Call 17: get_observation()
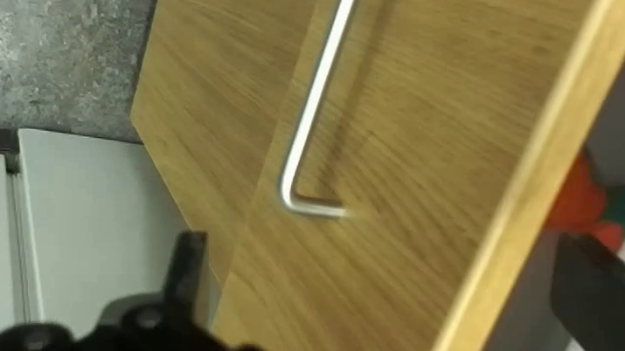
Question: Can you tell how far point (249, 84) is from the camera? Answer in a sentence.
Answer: It's about 53.3 centimeters away.

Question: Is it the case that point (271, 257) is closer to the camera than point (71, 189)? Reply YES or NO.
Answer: YES

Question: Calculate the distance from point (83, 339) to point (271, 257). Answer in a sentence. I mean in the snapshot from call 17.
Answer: I'd say 23.2 centimeters.

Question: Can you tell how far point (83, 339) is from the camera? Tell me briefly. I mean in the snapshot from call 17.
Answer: About 11.5 centimeters from the camera.

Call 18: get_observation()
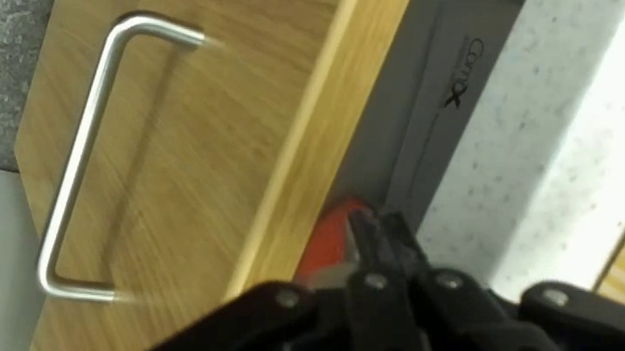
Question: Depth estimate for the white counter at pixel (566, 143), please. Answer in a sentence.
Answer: I'd say 16.2 centimeters.

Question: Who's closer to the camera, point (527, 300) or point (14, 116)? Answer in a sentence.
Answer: The closer one is point (527, 300).

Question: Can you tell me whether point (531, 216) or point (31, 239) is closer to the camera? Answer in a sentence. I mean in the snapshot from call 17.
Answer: Point (531, 216) is nearer.

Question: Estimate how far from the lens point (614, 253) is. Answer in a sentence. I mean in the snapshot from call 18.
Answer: Point (614, 253) sits about 18.5 centimeters away.

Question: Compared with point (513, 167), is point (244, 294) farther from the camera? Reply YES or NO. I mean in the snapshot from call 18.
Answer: NO

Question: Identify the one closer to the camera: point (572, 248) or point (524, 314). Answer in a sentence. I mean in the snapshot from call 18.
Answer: That would be point (524, 314).

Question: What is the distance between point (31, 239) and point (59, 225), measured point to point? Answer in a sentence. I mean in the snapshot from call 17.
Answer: My estimate is 4.8 centimeters.

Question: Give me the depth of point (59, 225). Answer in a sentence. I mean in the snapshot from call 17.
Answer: It's about 70.5 centimeters away.

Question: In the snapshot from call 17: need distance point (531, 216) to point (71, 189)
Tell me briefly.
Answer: Somewhere around 68.9 centimeters.

